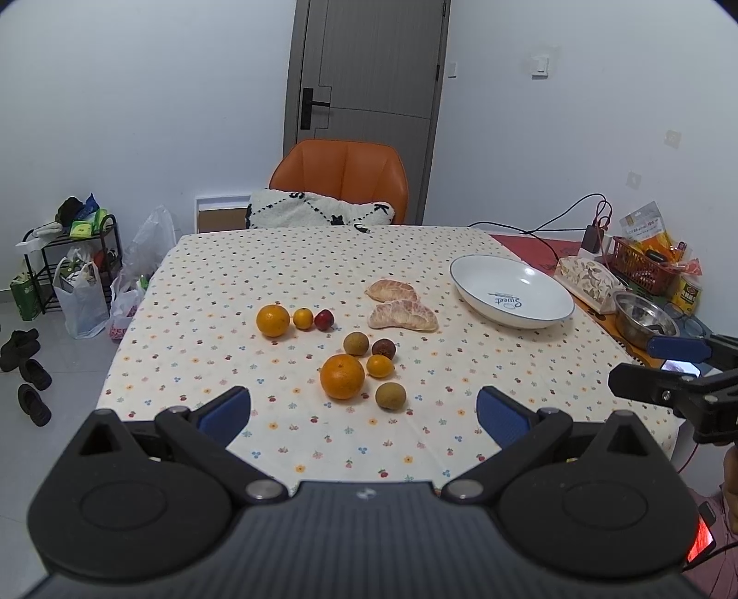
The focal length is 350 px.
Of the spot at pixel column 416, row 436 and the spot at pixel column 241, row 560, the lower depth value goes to the spot at pixel column 241, row 560.
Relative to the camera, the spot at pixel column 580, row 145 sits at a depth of 0.93 m.
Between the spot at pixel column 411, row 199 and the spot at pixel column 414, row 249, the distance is 1.52 m.
